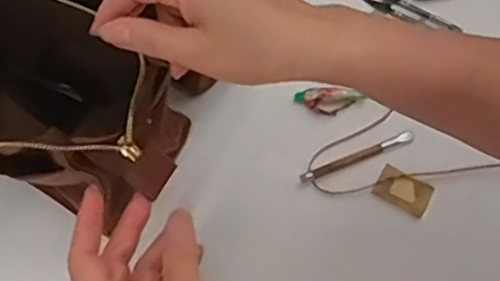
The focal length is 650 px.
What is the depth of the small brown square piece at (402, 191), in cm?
56.9
